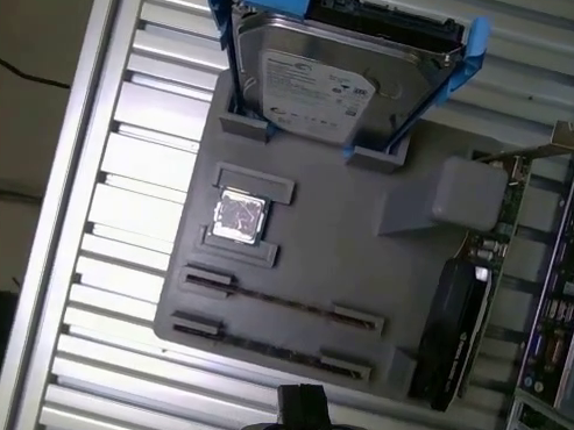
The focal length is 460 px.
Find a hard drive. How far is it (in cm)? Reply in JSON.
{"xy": [344, 76], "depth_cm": 22.4}
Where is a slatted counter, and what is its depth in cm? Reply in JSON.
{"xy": [112, 210], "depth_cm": 34.6}
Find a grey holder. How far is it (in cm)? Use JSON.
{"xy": [355, 245], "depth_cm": 33.7}
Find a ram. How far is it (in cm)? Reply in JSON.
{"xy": [284, 302], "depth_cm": 33.7}
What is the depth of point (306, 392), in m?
0.155
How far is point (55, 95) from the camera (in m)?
1.140
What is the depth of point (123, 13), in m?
0.343
